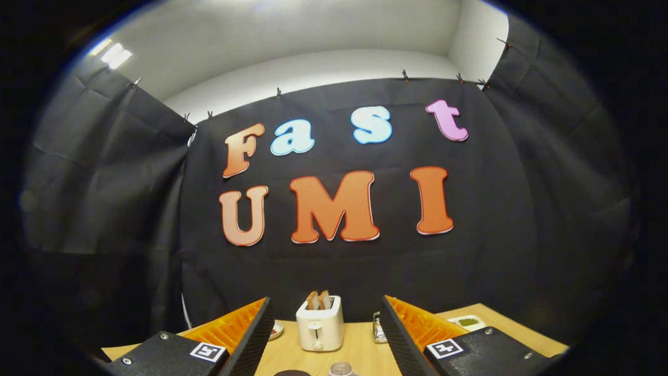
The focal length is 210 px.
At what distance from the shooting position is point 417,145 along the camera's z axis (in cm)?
81.3

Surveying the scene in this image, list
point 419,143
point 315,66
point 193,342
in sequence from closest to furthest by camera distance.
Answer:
point 193,342 < point 419,143 < point 315,66

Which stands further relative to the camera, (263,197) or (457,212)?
(263,197)

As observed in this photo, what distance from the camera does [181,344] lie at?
0.048 meters

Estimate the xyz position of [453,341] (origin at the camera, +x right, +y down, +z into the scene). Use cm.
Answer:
(5.7, 7.7, 5.8)

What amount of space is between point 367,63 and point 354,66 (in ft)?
0.485

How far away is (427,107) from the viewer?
2.913ft

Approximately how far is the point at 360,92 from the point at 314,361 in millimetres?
1271

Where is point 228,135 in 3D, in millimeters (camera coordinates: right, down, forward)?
(-620, -378, 1115)

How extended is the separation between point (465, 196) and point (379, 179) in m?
0.347

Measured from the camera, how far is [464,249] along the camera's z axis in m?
0.632

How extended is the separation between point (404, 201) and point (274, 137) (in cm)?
70.1

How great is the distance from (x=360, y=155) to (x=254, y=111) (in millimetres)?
780

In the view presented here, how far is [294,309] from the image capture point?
2.224 ft

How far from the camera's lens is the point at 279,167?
0.909 meters

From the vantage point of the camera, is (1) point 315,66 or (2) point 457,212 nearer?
(2) point 457,212

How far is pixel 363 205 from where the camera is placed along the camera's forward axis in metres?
0.755

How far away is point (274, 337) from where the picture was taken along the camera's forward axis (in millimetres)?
467

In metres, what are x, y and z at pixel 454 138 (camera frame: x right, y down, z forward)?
(0.529, -0.264, 0.798)

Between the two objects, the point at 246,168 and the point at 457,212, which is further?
the point at 246,168

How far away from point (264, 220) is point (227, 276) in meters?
0.363

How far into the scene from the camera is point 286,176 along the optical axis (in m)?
0.880

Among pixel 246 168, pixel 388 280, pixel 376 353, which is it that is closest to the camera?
pixel 376 353
